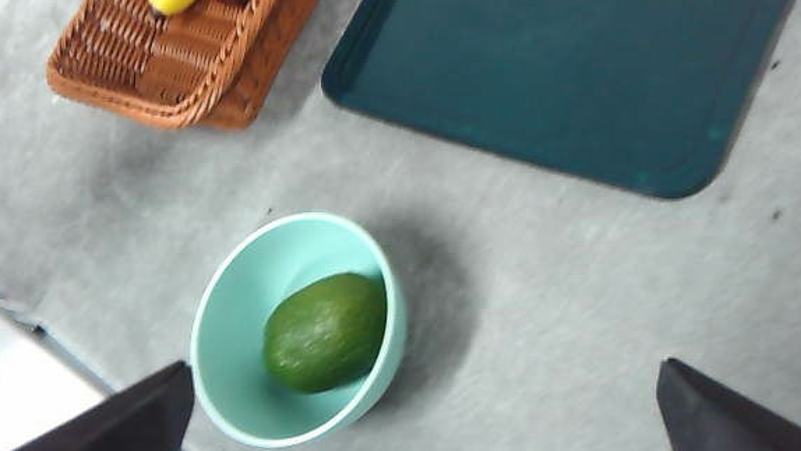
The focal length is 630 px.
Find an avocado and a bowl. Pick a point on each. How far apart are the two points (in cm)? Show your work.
Avocado: pixel (327, 333), depth ≈ 32.5 cm
Bowl: pixel (240, 342), depth ≈ 35.4 cm
Offset across the image ≈ 5.4 cm
Depth offset = 35.4 - 32.5 = 2.9 cm
Distance = sqrt(offset across the image^2 + depth offset^2) = sqrt(5.4^2 + 2.9^2) = 6.1 cm
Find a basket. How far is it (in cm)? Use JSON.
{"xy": [179, 63], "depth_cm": 50.8}
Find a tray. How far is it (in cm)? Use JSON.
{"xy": [568, 42], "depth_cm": 37.8}
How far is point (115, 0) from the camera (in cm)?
51.4
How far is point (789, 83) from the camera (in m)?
0.32
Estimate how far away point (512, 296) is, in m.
0.34
